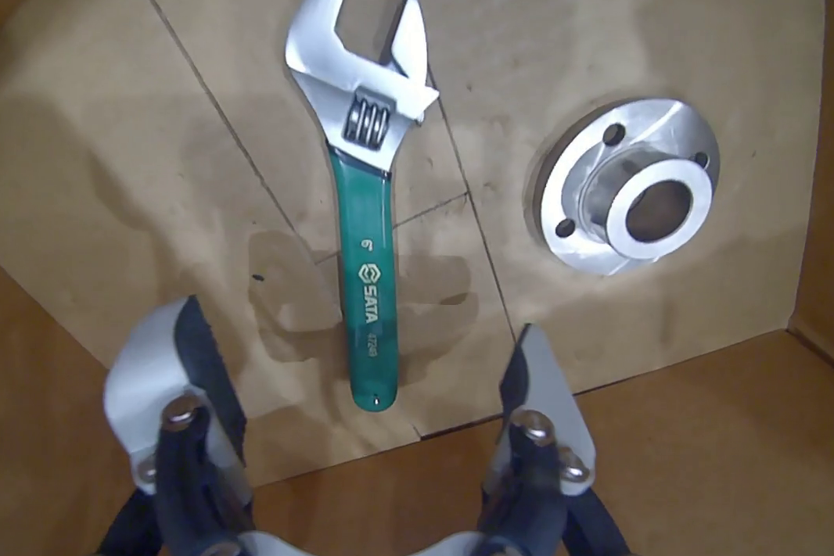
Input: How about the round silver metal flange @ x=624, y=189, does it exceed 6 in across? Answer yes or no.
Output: No
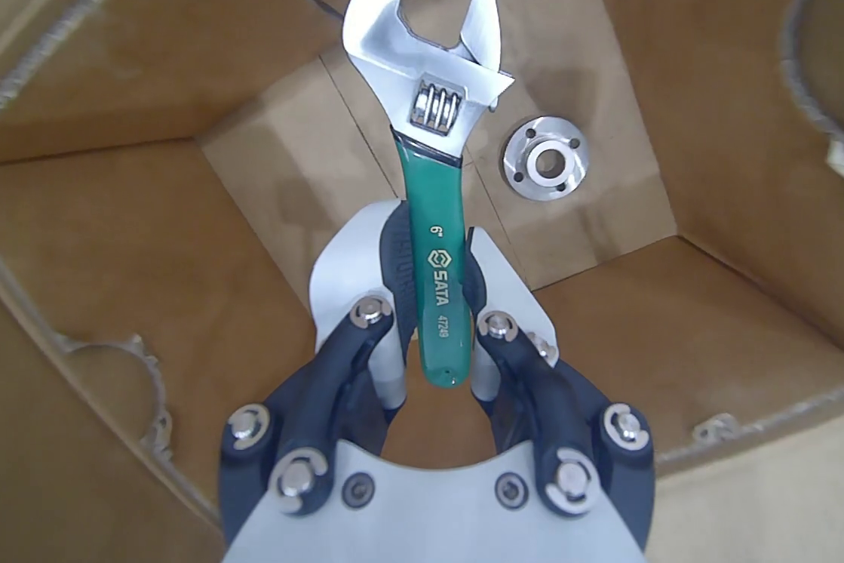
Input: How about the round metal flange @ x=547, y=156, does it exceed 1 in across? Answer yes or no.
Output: Yes
